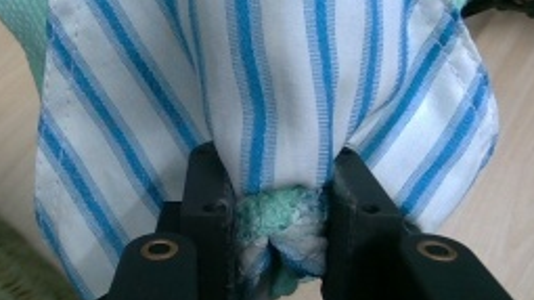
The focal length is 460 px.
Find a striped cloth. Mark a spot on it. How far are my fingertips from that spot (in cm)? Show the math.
Where the fingertips would meet: pixel (269, 179), depth: about 11.4 cm
Striped cloth: pixel (256, 28), depth: about 8.2 cm
Forward = object depth - fingertip depth = 8.2 - 11.4 = -3.2 cm
Right of the fingertips: about -0.5 cm
Down from the fingertips: about -2.9 cm
Total distance = sqrt(forward^2 + right^2 + down^2) = sqrt((-3.2)^2 + (-0.5)^2 + (-2.9)^2) = 4.3 cm
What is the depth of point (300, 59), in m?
0.082
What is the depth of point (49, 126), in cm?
10.4
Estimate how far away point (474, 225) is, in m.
0.306
